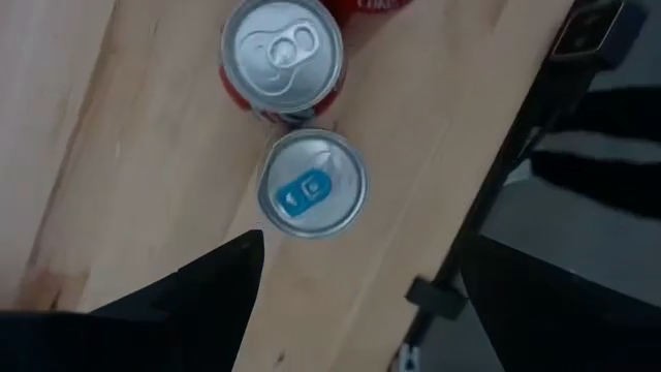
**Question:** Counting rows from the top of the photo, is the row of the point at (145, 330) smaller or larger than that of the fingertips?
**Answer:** larger

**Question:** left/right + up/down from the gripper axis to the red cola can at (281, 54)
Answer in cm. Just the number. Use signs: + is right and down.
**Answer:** -3.4, -6.1

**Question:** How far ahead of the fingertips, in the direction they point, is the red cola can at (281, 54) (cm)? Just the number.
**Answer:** 6.7

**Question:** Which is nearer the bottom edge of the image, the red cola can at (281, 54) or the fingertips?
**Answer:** the fingertips

